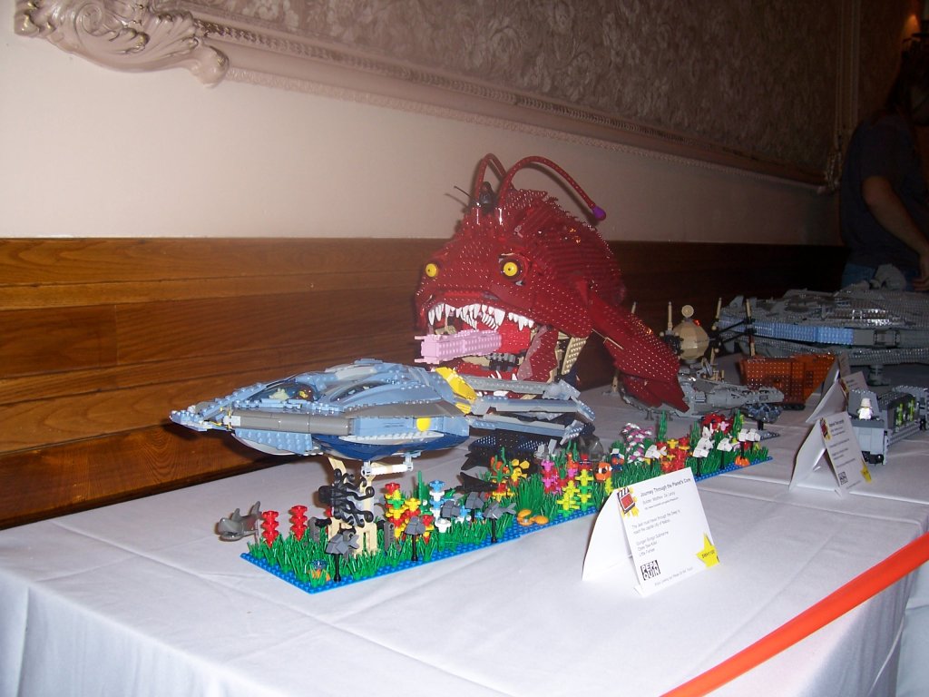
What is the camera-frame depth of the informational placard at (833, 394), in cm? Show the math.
Edges: (808, 424), (861, 371)
True size across the line of sight ≈ 13.1 cm
Size in pixels = √((861 - 808)² + (424 - 371)²) = 75 px
Focal length ≈ 910 px
Depth = focal length × true size / size in pixels = 910 × 13.1 / 75 = 158.9 cm
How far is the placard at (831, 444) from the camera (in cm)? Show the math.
Edges: (790, 478), (870, 478)
True size across the line of sight ≈ 10.3 cm
Size in pixels = 870 - 790 = 80 px
Depth = focal length × true size / size in pixels = 910 × 10.3 / 80 = 117.2 cm
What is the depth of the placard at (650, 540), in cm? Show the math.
Edges: (581, 578), (713, 537)
True size across the line of sight ≈ 13.0 cm
Size in pixels = √((713 - 581)² + (578 - 537)²) = 138 px
Depth = focal length × true size / size in pixels = 910 × 13.0 / 138 = 85.7 cm
